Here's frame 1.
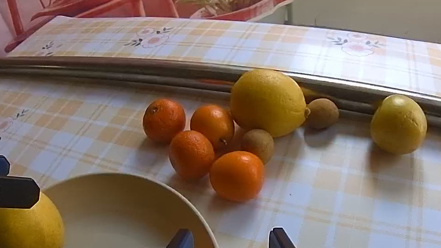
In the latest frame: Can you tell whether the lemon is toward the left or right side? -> left
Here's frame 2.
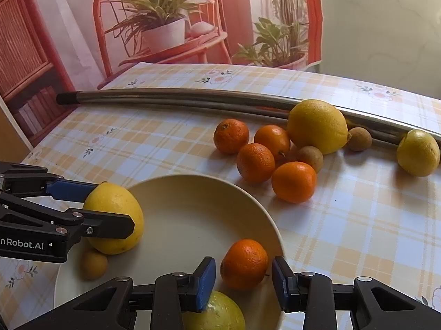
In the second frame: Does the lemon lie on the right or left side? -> right
